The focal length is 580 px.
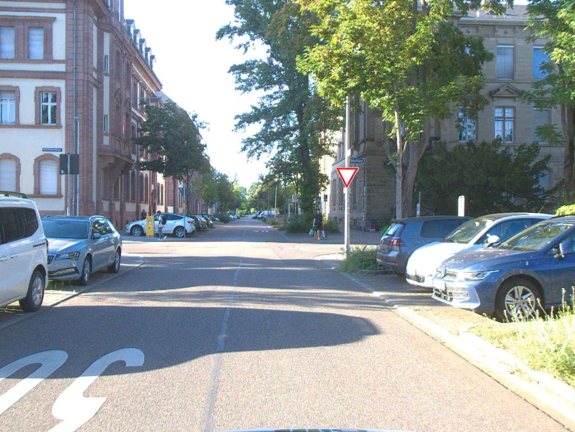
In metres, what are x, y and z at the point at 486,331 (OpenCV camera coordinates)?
(2.44, 1.35, 7.13)

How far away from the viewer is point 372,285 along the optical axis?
12877mm

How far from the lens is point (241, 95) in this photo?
44.0 meters

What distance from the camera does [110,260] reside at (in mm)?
15078

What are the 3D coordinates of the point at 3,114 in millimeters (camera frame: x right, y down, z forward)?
(-18872, -6433, 38596)

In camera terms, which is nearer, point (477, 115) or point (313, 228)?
point (313, 228)

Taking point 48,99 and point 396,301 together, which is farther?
point 48,99

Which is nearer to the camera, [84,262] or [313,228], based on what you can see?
[84,262]

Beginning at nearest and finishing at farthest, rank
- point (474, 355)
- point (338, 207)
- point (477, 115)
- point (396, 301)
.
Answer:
point (474, 355), point (396, 301), point (477, 115), point (338, 207)

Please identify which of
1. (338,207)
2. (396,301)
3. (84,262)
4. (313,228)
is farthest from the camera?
(338,207)

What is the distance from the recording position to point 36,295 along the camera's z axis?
372 inches

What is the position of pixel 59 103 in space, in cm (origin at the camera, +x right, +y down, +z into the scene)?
(-1493, -698, 3799)

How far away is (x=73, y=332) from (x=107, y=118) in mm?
36485

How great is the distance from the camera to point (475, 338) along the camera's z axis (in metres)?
6.99

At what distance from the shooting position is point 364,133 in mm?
46985

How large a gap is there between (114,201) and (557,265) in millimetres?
42217

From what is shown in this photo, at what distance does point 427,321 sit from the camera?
8521 millimetres

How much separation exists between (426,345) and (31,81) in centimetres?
3737

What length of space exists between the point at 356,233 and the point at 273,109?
11.7 metres

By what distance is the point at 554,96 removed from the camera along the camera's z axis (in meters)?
32.7

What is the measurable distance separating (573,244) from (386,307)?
10.7 feet

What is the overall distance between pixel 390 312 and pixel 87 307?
5.01 meters

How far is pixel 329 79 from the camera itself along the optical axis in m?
17.2
